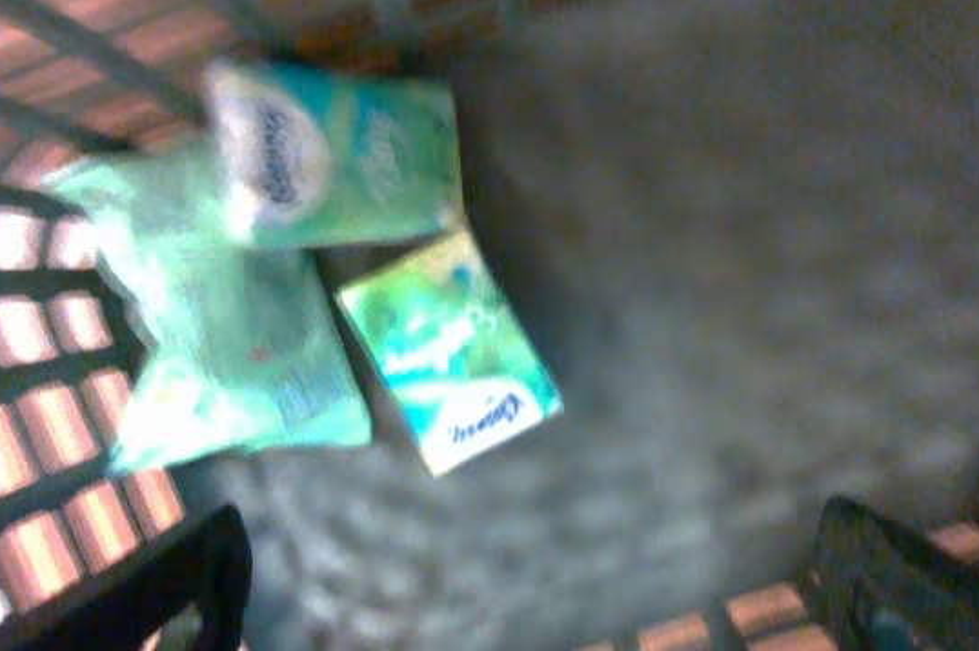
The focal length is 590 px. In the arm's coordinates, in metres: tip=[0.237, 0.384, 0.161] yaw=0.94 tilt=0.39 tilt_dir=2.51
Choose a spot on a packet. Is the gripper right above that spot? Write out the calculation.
Packet: at (428, 311)
Going straight down, the gripper lands at: (532, 397)
Error right in the picture ≈ -0.037 m
Error up in the picture ≈ 0.030 m
Picture right, in the arm's axes = (cos(yaw), sin(yaw)) = (cos(0.94), sin(0.94)) = (0.590, 0.808)
Picture up, in the arm's axes = (-sin(yaw), cos(yaw)) = (-0.808, 0.590)
Move = error right × picture right + error up × picture up = -0.037 × (0.590, 0.808) + 0.030 × (-0.808, 0.590) = (-0.046, -0.012) m
Target = tip + move = (0.237, 0.384) + (-0.046, -0.012) = (0.191, 0.372) m
Distance to move = √((-0.046)² + (-0.012)²) = 0.048 m
Lined up (within 0.02 m)? 0.048 ≥ 0.02, so no
